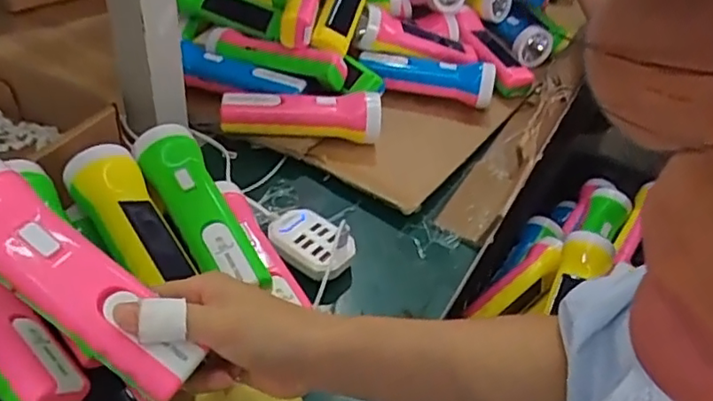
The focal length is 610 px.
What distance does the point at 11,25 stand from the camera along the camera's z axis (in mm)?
804

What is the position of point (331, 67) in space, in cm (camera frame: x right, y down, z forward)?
(-2.6, -13.8, 63.8)

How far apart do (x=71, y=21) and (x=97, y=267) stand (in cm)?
56.0

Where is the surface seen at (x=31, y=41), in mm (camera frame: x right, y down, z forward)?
(-405, -199, 763)

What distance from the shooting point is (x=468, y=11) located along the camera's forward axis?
0.801 metres

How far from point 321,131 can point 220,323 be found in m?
0.334

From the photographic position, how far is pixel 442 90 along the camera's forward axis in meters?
0.719

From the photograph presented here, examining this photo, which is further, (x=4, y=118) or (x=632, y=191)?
(x=632, y=191)

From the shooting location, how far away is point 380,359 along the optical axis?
1.194 feet

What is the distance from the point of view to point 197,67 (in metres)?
0.660

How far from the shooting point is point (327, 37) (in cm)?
66.4

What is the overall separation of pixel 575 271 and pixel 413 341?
1.082ft

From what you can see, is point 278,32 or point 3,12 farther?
point 3,12

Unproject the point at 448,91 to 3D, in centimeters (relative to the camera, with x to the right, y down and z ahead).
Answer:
(10.8, -12.8, 71.9)

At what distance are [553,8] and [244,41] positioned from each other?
21.17 inches

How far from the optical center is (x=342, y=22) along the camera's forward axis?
2.412 feet

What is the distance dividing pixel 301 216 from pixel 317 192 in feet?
0.226

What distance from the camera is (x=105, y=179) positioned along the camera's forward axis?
430 mm

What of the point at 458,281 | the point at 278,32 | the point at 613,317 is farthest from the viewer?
the point at 278,32

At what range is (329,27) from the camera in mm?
674

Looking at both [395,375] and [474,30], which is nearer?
[395,375]

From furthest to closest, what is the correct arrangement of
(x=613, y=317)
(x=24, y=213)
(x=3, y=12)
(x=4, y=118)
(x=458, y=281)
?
(x=3, y=12) → (x=4, y=118) → (x=458, y=281) → (x=613, y=317) → (x=24, y=213)

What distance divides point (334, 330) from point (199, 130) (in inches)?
14.27
